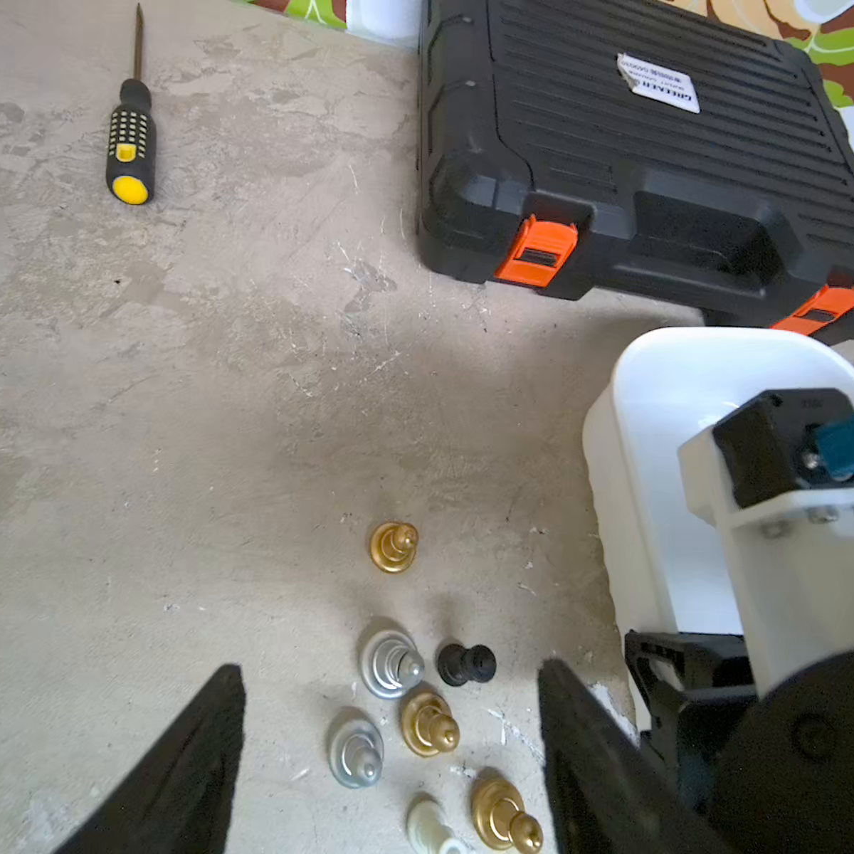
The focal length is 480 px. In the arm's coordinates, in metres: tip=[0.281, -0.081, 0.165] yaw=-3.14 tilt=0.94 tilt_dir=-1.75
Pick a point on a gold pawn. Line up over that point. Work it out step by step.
Gold pawn: at (509, 828)
Spot straight below the gripper: (320, 674)
Offset right in the picture ≈ 0.079 m
Offset up in the picture ≈ -0.054 m
Picture right, in the arm's axes = (cos(yaw), sin(yaw)) = (cos(-3.14), sin(-3.14)) = (-1.000, -0.002)
Picture up, in the arm's axes = (-sin(yaw), cos(yaw)) = (0.002, -1.000)
Move = offset right × picture right + offset up × picture up = 0.079 × (-1.000, -0.002) + (-0.054) × (0.002, -1.000) = (-0.079, 0.054) m
New position = tip + move = (0.281, -0.081) + (-0.079, 0.054) = (0.202, -0.027) m
Distance to move = √((-0.079)² + 0.054²) = 0.096 m
Lined up before moving (within 0.02 m)? 0.096 ≥ 0.02, so no
